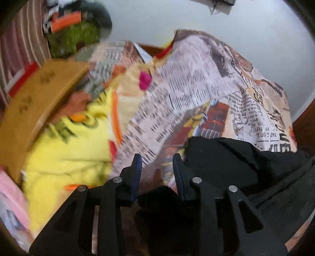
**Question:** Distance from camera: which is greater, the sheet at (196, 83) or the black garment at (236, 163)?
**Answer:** sheet

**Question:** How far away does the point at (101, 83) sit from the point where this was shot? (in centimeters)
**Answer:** 43.2

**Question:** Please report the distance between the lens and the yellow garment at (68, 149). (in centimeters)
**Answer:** 12.1

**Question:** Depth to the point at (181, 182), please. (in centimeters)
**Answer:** 8.1

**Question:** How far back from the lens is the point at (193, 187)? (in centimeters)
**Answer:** 7.4

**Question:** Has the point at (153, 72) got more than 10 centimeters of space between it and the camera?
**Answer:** Yep

